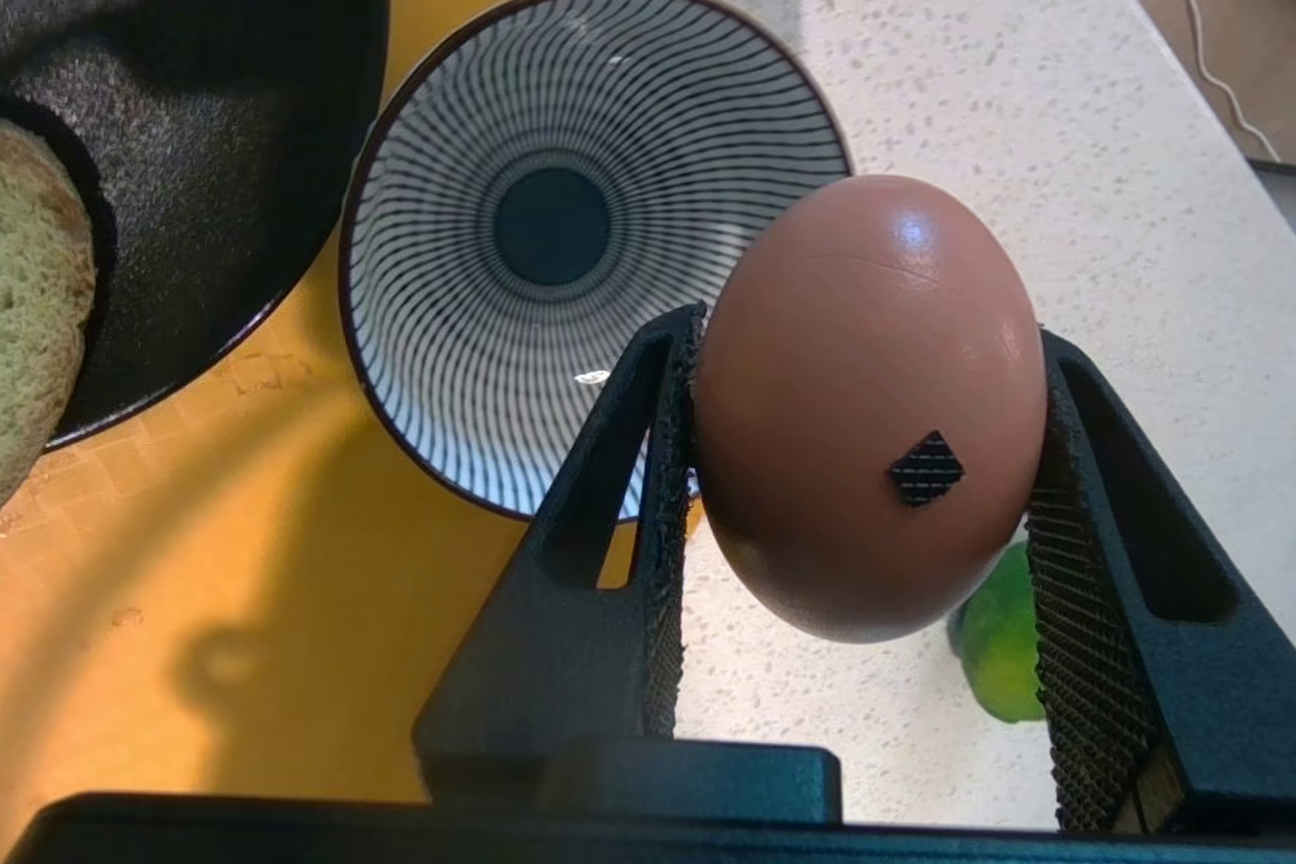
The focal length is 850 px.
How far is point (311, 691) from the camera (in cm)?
23.8
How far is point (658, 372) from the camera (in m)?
0.112
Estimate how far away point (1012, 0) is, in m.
0.282
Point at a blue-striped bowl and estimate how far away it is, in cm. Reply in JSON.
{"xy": [560, 212], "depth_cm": 21.3}
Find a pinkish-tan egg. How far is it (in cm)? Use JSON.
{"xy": [869, 400], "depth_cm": 9.2}
